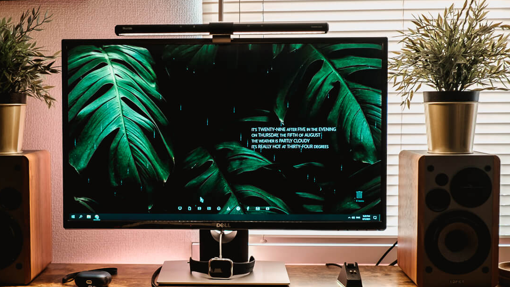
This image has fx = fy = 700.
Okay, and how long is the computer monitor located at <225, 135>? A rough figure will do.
0.6 meters
